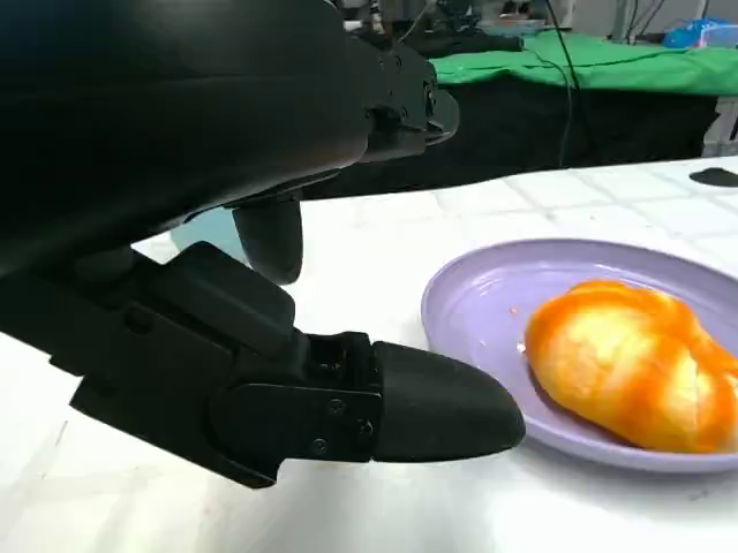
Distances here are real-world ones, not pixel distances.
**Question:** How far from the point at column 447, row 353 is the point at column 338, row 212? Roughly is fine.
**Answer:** 28 cm

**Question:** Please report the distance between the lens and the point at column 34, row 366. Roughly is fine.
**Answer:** 27 cm

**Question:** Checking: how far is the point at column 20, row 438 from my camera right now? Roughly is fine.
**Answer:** 22 cm

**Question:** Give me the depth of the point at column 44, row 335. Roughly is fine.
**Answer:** 7 cm

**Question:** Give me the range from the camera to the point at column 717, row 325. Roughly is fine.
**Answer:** 26 cm

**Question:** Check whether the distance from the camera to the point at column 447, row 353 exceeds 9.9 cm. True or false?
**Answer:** true

